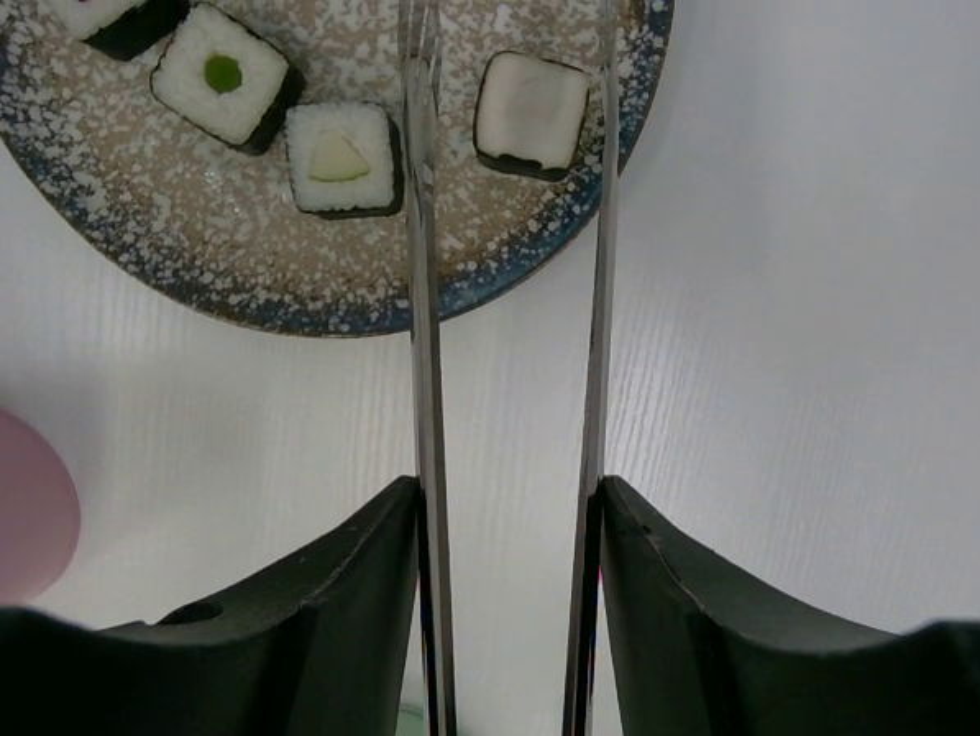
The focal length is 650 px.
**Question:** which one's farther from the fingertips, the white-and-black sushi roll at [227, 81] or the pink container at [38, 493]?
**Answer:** the pink container

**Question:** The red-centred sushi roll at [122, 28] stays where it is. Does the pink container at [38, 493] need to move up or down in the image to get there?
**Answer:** up

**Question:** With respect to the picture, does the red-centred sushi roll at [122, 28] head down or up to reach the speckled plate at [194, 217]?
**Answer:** down

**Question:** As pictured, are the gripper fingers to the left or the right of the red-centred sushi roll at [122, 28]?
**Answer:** right

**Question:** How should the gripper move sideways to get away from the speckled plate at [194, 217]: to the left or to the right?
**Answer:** right

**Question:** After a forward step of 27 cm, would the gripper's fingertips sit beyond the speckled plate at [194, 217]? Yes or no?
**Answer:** yes

